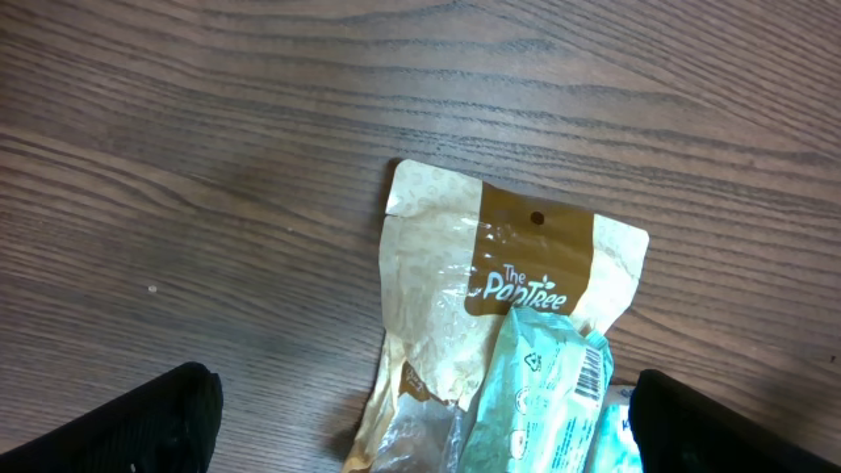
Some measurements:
Counting pixel columns from the left edge, does the teal packet seen at (549, 372) come before the middle column? Answer: no
Someone directly in front of the camera, looking back at it, wants to face the teal packet seen at (549, 372). Should they turn left or right? Answer: left
